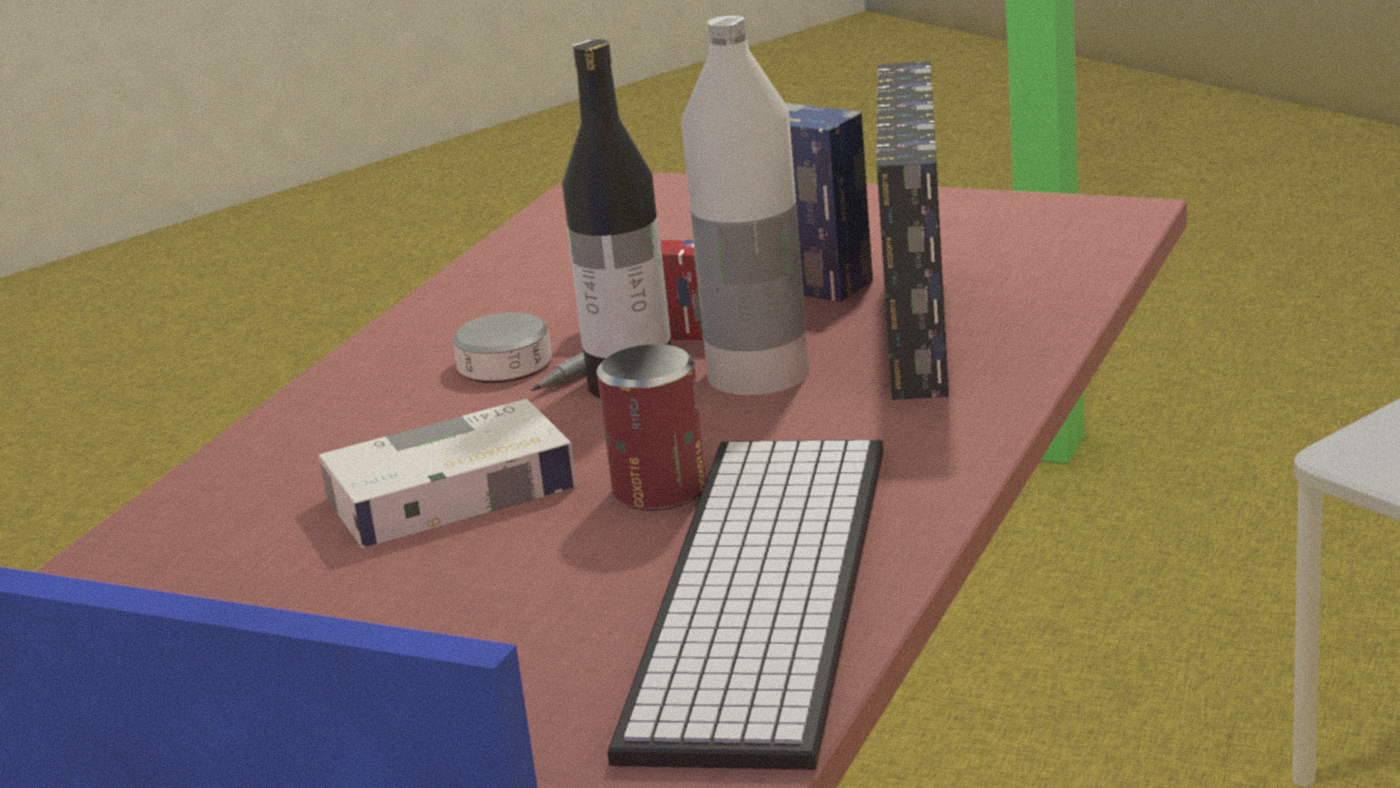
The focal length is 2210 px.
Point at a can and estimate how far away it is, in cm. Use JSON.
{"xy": [652, 426], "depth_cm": 164.9}
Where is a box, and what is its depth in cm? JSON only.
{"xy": [911, 231], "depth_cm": 176.0}
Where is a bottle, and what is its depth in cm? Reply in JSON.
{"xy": [611, 224], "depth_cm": 180.7}
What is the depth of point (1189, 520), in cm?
348.2
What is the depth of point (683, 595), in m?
1.526
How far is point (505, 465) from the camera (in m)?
1.698
